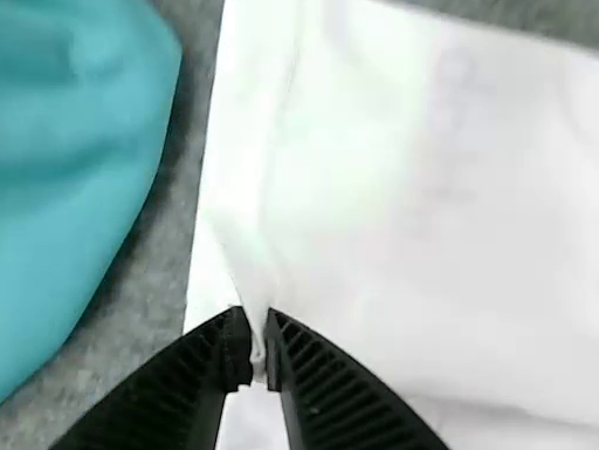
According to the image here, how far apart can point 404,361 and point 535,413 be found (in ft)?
0.159

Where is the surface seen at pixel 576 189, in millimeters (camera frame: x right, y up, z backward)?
(93, 12, -184)

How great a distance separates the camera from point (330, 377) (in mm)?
103

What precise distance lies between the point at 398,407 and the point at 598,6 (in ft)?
0.543

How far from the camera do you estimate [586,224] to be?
0.605ft

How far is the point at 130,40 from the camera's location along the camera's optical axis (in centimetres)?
15.5

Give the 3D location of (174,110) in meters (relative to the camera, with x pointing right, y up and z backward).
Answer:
(-0.039, 0.036, -0.166)

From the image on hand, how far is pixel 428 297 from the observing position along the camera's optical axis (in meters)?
0.172

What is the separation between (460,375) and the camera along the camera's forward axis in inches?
6.69

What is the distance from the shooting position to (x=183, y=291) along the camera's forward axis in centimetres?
16.9

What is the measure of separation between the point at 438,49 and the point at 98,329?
14.2 centimetres

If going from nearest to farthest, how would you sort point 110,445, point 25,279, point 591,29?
point 110,445 → point 25,279 → point 591,29

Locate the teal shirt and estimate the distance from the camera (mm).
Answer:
(23,137), 149 mm

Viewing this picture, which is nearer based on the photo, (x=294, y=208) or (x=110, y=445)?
(x=110, y=445)

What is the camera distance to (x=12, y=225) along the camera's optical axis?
0.148 meters

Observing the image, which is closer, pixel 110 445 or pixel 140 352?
pixel 110 445

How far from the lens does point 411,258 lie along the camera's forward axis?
173 millimetres

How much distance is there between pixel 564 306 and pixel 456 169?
0.193 feet
